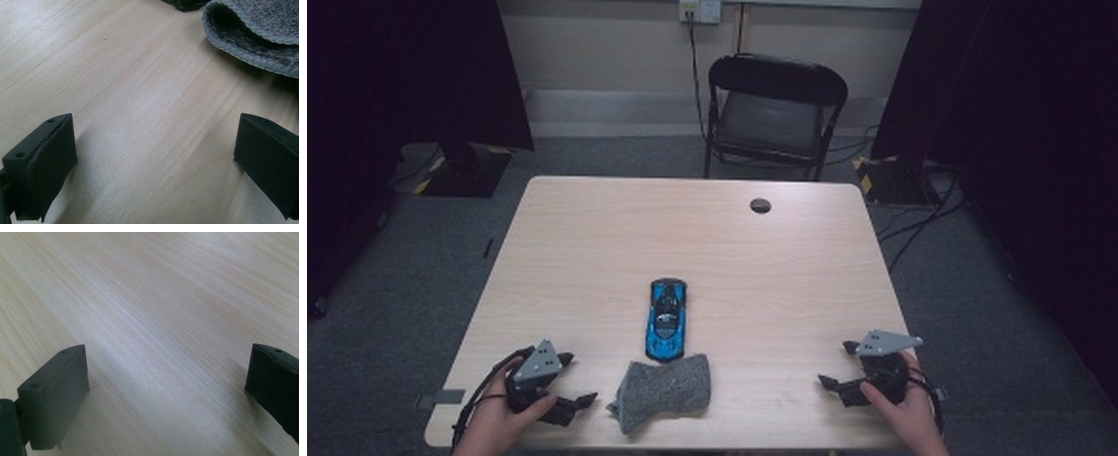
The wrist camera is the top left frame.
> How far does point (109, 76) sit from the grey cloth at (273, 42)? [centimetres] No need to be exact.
~9cm
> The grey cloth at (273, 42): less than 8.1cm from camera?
no
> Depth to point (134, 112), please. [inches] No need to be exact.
Close to 5in.
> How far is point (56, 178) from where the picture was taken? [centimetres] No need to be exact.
Estimated at 7cm.
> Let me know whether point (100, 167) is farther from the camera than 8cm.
yes
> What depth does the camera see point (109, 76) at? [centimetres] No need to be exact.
Close to 13cm.
